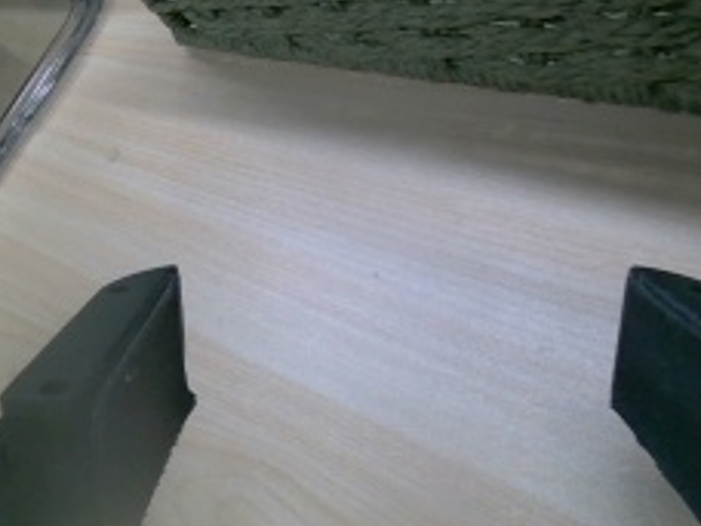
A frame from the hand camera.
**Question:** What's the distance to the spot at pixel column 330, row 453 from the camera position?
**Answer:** Depth: 15.2 centimetres.

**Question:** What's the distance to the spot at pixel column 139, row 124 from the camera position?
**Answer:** Depth: 23.8 centimetres.

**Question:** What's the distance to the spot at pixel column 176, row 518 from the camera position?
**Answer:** Depth: 16.3 centimetres.

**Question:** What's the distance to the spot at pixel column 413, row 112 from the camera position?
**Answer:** Depth: 18.4 centimetres.

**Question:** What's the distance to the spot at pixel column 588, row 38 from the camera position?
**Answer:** Depth: 14.3 centimetres.

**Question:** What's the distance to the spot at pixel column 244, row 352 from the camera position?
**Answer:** Depth: 17.5 centimetres.

